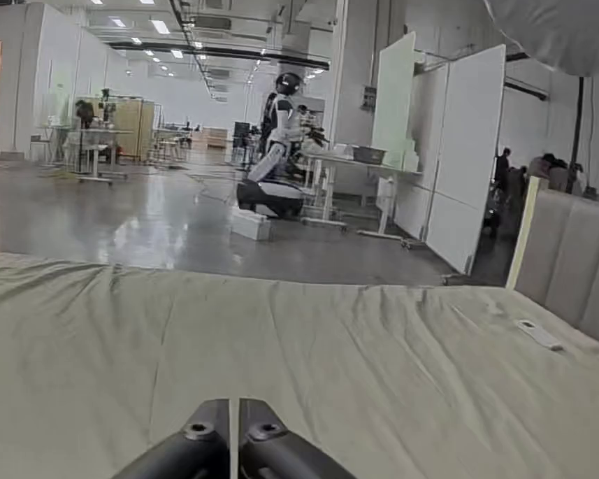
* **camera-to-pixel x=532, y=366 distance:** 0.76 meters.
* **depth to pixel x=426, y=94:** 3.90 meters.
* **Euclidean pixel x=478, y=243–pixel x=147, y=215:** 3.02 meters.
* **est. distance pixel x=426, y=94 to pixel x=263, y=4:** 4.98 meters.
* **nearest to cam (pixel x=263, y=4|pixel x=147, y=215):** Pixel x=147, y=215.
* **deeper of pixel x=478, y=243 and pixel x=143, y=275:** Pixel x=478, y=243.
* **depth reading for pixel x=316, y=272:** 2.79 meters.
